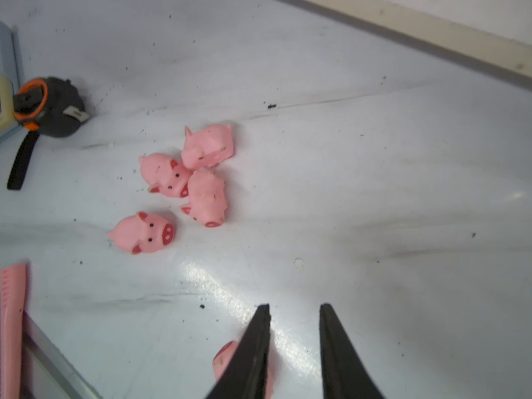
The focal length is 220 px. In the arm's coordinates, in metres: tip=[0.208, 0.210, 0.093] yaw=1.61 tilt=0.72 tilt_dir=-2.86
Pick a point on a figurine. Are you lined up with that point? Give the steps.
Figurine: pixel (208, 147)
Spot straight below the gripper: (311, 282)
Gap right in the picture ~ -0.080 m
Gap up in the picture ~ 0.101 m
Picture right, in the arm's axes = (cos(yaw), sin(yaw)) = (cos(1.61), sin(1.61)) = (-0.039, 0.999)
Picture up, in the arm's axes = (-sin(yaw), cos(yaw)) = (-0.999, -0.039)
Move = gap right * picture right + gap up * picture up = -0.080 * (-0.039, 0.999) + 0.101 * (-0.999, -0.039) = (-0.098, -0.084) m
Target = tip + move = (0.208, 0.210) + (-0.098, -0.084) = (0.110, 0.126) m
Distance to move = sqrt((-0.098)**2 + (-0.084)**2) = 0.129 m
Lined up (within 0.02 m)? 0.129 >= 0.02, so no
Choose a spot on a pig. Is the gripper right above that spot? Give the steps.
Pig: pixel (144, 231)
Spot straight below the gripper: (311, 282)
Gap right in the picture ~ -0.134 m
Gap up in the picture ~ 0.036 m
Picture right, in the arm's axes = (cos(yaw), sin(yaw)) = (cos(1.61), sin(1.61)) = (-0.039, 0.999)
Picture up, in the arm's axes = (-sin(yaw), cos(yaw)) = (-0.999, -0.039)
Move = gap right * picture right + gap up * picture up = -0.134 * (-0.039, 0.999) + 0.036 * (-0.999, -0.039) = (-0.031, -0.135) m
Target = tip + move = (0.208, 0.210) + (-0.031, -0.135) = (0.177, 0.075) m
Distance to move = sqrt((-0.031)**2 + (-0.135)**2) = 0.139 m
Lined up (within 0.02 m)? 0.139 >= 0.02, so no
